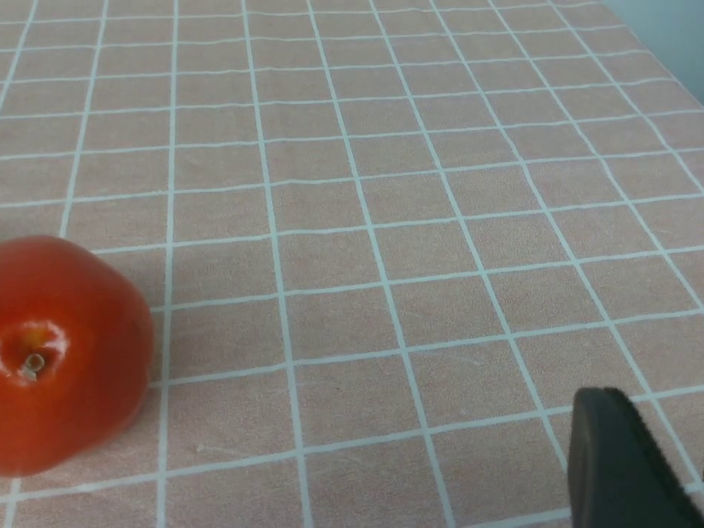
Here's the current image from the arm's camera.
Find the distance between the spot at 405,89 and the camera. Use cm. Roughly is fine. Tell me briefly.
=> From the viewpoint of this photo, the spot at 405,89 is 41 centimetres away.
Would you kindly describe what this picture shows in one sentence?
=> A red tomato, partly cut off by the left edge, sits on a brownish surface with a pale grid pattern, while a dark gripper finger shows at the lower right.
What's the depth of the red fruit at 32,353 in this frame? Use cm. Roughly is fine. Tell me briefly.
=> Relative to the camera, the red fruit at 32,353 sits at a depth of 19 centimetres.
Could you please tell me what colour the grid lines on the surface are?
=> Pale bluish white
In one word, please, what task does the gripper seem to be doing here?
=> Grasping
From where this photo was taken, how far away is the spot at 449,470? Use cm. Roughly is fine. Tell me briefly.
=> Seen from the camera, the spot at 449,470 lies at a depth of 23 centimetres.
